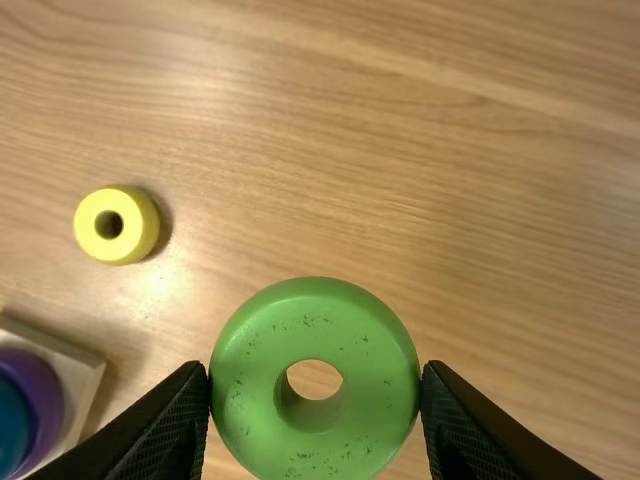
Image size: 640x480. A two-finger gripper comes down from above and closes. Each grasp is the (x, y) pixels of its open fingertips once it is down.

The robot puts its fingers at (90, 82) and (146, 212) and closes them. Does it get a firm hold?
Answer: No

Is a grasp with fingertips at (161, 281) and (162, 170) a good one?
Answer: No

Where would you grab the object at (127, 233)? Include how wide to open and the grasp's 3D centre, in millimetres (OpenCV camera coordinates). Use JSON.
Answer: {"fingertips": [[124, 279], [126, 169]], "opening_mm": 69, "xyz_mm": [-118, -11, 242]}

